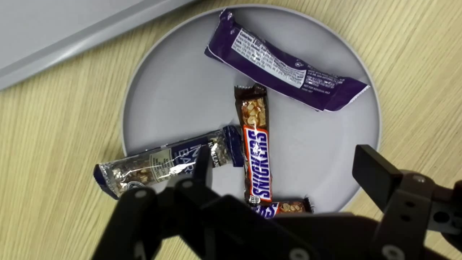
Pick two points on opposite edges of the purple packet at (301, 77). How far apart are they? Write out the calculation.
Physical size ≈ 14.2 cm
Edge pixels: (215, 30), (348, 103)
Apparent size = sqrt((348 - 215)^2 + (103 - 30)^2) = 152 px
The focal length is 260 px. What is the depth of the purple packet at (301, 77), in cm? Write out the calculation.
Distance = focal length * physical size / apparent size = 260 * 14.2 / 152 = 24.3 cm
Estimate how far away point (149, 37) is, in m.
0.256
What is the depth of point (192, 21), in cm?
23.4
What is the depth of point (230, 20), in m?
0.223
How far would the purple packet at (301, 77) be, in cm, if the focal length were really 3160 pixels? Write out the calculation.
Distance = focal length * physical size / apparent size = 3160 * 14.2 / 152 = 295.2 cm
